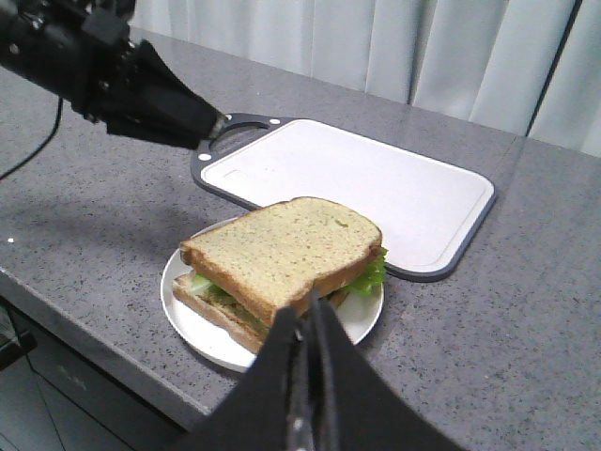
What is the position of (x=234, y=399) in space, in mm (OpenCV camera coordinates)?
(-10, 30, 74)

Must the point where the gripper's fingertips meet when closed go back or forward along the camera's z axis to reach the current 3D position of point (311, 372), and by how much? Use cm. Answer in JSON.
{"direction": "back", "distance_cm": 1.9}

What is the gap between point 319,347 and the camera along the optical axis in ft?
0.298

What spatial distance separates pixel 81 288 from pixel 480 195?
437 millimetres

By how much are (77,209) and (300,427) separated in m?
0.465

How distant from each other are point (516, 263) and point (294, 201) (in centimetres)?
23.2

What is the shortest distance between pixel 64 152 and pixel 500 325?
0.526 m

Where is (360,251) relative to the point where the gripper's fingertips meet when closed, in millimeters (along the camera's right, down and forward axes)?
(45, -4, 236)

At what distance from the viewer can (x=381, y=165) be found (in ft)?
1.959

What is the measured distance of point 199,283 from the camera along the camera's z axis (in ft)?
1.225

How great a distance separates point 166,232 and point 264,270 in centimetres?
17.1

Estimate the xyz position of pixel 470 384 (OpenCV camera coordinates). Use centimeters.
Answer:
(12.6, 12.4, 34.0)

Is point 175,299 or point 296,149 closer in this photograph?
point 175,299

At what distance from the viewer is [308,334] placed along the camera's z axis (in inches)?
3.84

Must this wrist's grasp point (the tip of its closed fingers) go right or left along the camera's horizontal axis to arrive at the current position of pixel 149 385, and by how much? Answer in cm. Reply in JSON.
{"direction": "left", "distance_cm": 11.0}

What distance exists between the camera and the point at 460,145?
68.2 centimetres

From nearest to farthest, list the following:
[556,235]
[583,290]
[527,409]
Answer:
1. [527,409]
2. [583,290]
3. [556,235]

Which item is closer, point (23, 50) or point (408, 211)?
point (23, 50)

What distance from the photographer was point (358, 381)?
7.8cm

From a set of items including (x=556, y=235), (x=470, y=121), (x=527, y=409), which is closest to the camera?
(x=527, y=409)

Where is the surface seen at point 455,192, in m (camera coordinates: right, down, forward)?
(0.189, -0.027, 0.553)

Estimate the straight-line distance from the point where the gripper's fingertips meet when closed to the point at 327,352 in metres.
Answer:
0.030

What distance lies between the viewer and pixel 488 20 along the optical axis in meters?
0.688

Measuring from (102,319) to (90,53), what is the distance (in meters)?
0.199

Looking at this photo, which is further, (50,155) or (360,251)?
(50,155)

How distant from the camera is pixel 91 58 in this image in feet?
0.967

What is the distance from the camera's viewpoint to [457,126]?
2.419ft
